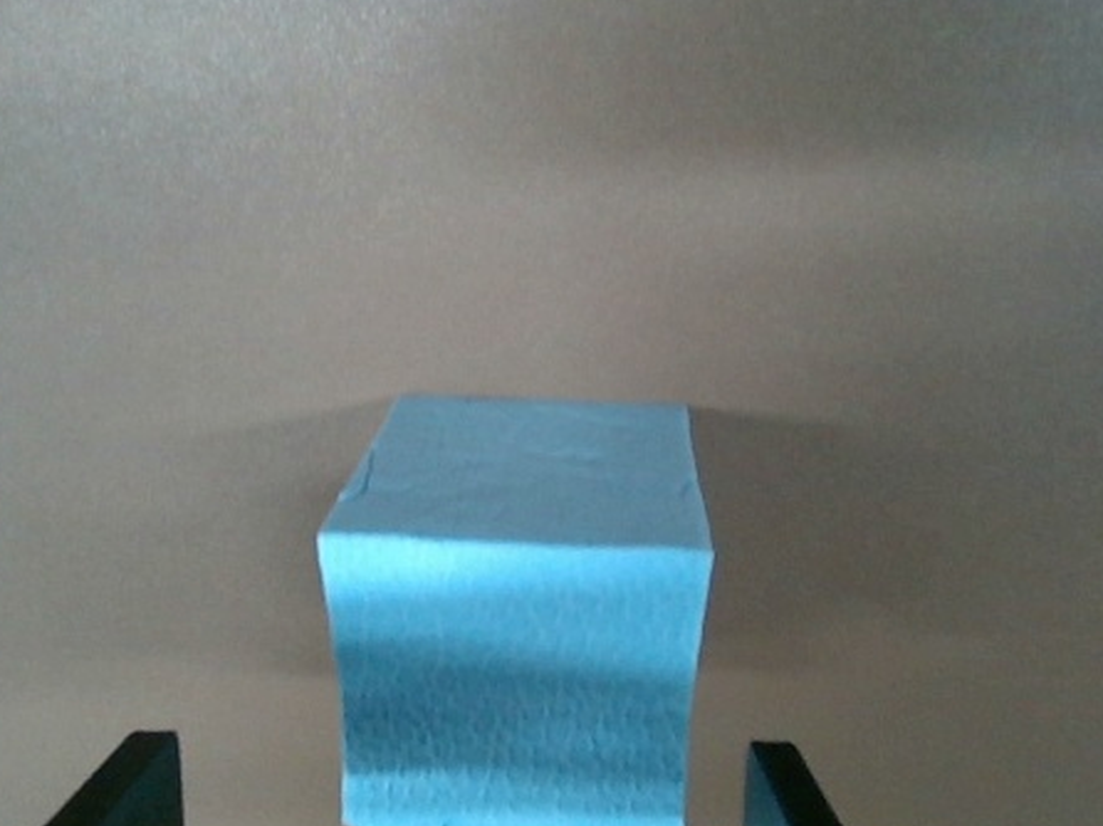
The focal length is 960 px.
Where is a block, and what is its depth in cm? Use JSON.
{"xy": [518, 659], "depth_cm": 14.1}
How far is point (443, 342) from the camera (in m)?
0.189
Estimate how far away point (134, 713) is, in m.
0.229
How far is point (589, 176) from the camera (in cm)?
17.5
